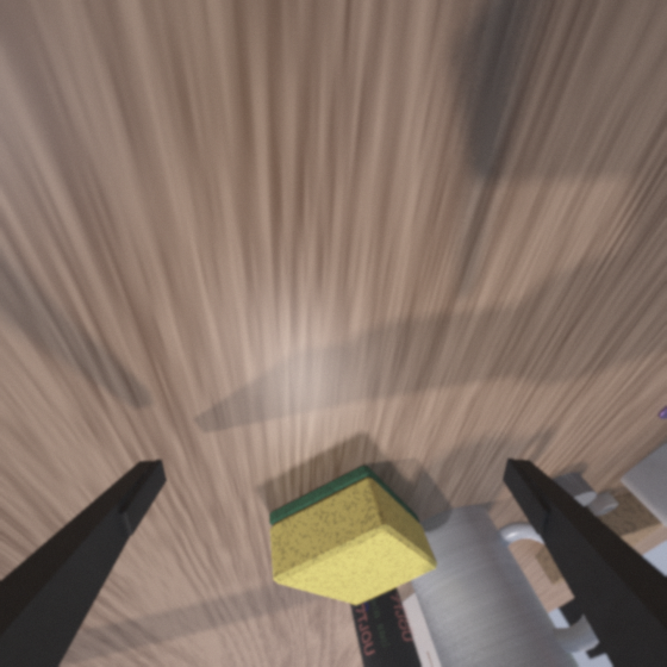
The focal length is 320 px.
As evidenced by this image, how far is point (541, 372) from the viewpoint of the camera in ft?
0.486

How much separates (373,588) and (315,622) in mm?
202

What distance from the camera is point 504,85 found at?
2.91 inches

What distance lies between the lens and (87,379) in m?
0.094

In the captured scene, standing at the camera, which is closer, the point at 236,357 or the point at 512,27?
the point at 512,27

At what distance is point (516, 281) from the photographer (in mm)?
111

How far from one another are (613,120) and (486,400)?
112 millimetres

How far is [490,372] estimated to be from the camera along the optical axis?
0.456ft

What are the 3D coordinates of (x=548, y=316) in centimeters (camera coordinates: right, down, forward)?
(8.5, -0.7, 12.6)

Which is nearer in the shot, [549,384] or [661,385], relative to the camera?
[549,384]

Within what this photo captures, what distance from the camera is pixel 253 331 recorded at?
98 millimetres

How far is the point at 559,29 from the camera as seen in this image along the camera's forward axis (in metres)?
0.070

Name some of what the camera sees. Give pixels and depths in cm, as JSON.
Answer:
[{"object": "sponge", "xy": [348, 540], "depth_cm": 13.9}, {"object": "mug", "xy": [488, 598], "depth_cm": 18.5}, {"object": "bottle", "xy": [385, 631], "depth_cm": 24.4}, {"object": "nut", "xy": [603, 504], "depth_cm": 28.2}]

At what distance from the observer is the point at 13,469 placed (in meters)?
0.108

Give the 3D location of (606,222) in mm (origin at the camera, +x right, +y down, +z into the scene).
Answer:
(90, -37, 105)

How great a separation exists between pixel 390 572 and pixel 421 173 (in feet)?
0.641

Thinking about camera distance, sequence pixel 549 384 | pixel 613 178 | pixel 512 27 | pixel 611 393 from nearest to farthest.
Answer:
pixel 512 27 < pixel 613 178 < pixel 549 384 < pixel 611 393

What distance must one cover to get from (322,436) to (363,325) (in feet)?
0.193
